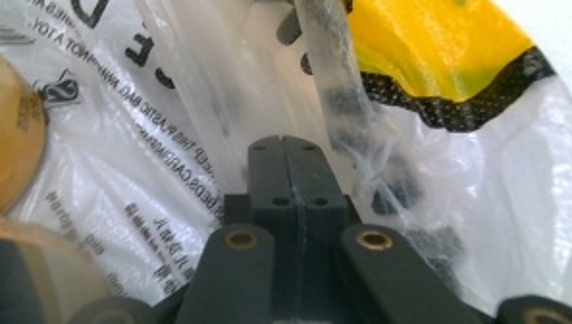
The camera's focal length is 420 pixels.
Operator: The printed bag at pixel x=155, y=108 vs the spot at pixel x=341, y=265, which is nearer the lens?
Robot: spot at pixel x=341, y=265
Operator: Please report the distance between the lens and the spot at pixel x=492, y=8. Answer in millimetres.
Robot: 120
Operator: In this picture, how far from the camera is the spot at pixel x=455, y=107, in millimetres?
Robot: 109
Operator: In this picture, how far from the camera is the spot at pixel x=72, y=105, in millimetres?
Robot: 116
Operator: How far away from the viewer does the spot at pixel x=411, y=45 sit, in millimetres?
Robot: 115
